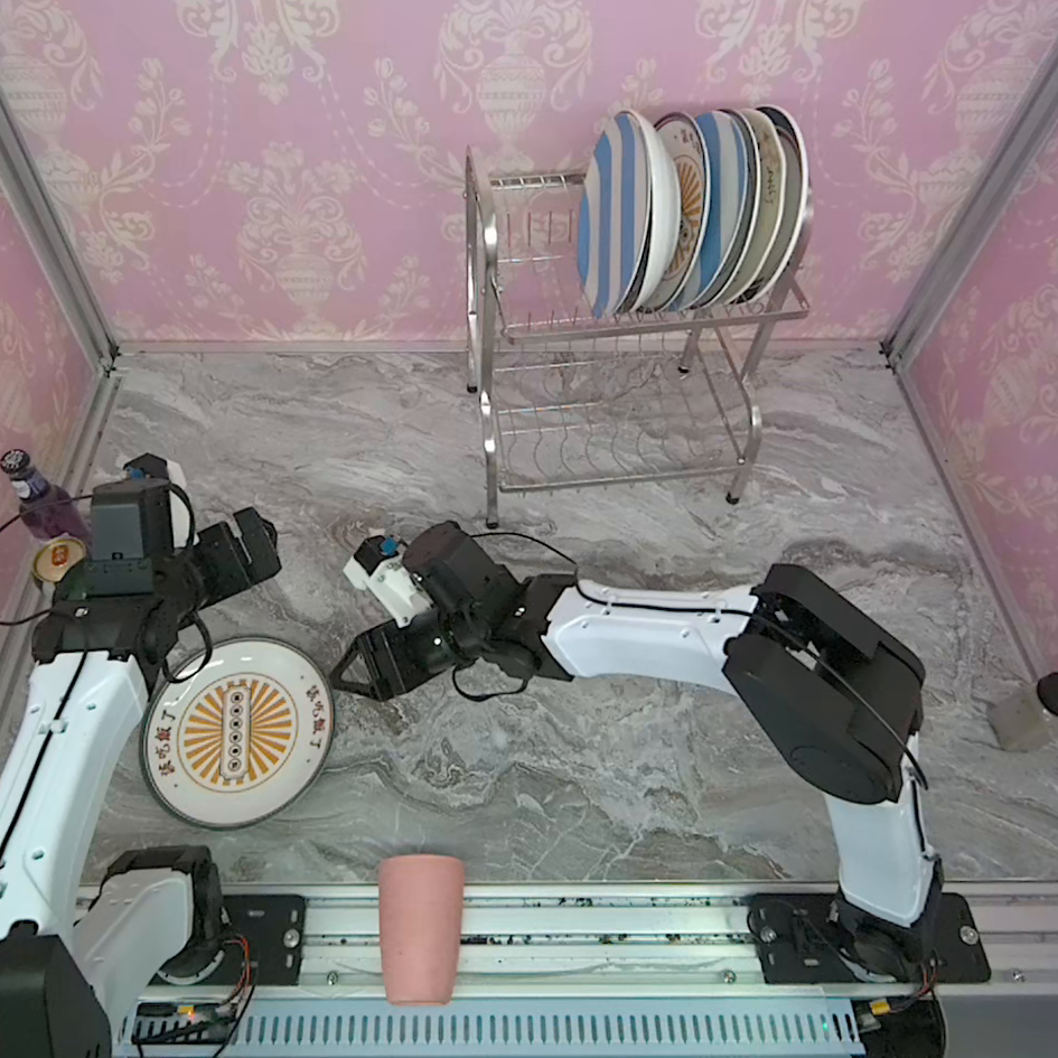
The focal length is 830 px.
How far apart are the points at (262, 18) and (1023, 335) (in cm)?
96.7
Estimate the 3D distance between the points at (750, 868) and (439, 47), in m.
0.906
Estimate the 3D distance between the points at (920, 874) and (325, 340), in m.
0.972
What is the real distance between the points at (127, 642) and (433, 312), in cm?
76.3
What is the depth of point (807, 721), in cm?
49.6
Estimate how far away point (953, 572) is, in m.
0.997
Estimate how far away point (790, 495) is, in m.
1.075
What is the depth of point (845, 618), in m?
0.532
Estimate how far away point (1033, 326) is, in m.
0.995
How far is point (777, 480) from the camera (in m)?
1.081
